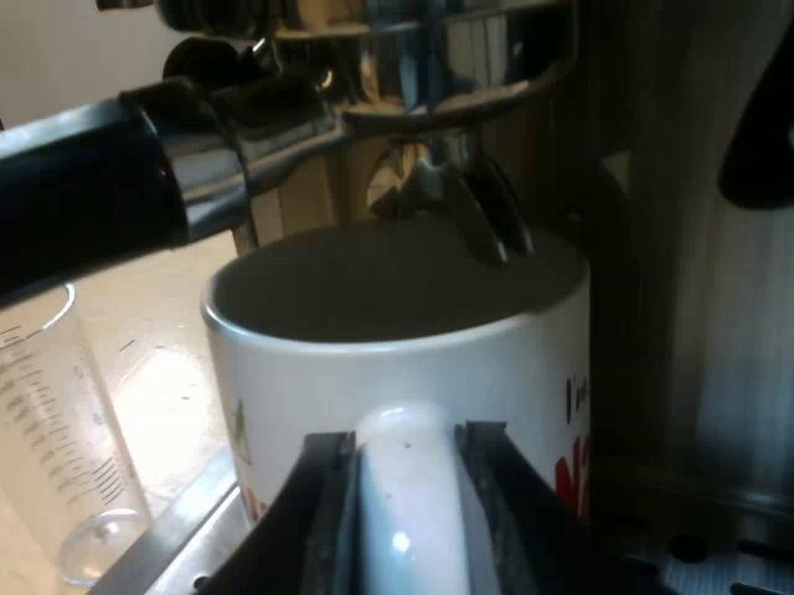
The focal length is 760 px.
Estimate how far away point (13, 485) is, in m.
0.268
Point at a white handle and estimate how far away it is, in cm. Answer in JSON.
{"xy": [400, 484], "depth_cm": 10.3}
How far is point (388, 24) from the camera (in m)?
0.120
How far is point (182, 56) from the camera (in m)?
0.211
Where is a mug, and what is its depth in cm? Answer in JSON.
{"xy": [397, 335], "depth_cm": 13.0}
